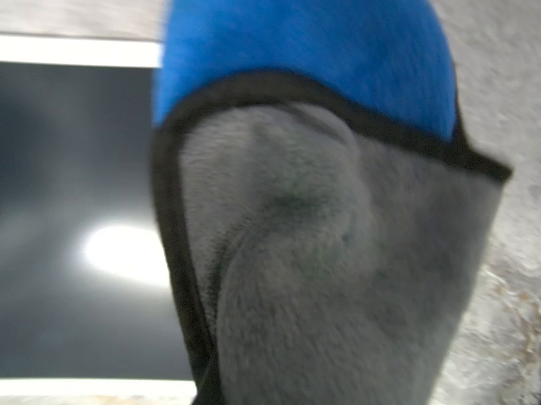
Comparing pixel (497, 80) with pixel (78, 103), the nearer to the camera is pixel (78, 103).
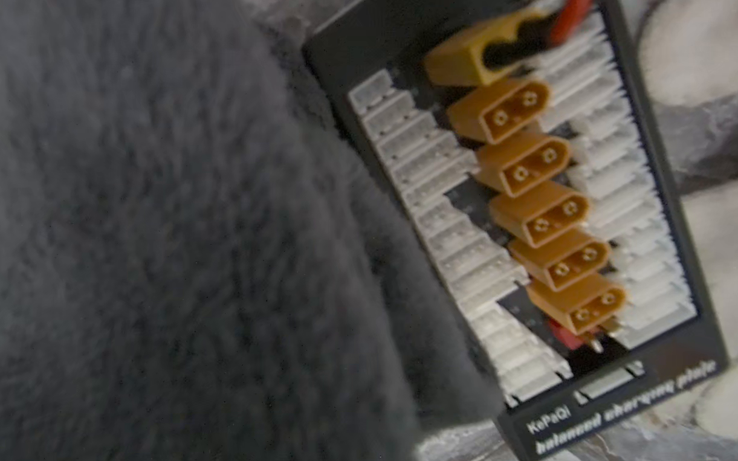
Comparing pixel (592, 444) with pixel (505, 205), the nearer to the camera is pixel (505, 205).
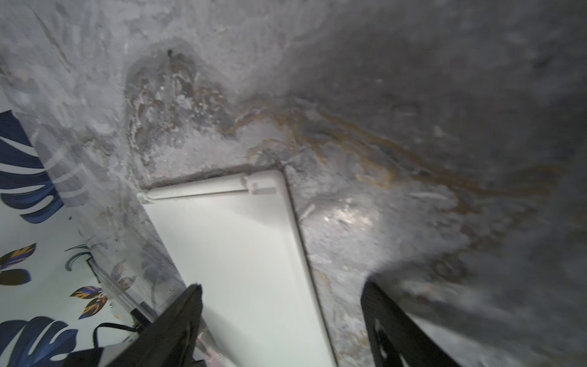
Comparing pixel (343, 278) with the stylus located at (197, 190), the nearer to the camera is pixel (343, 278).
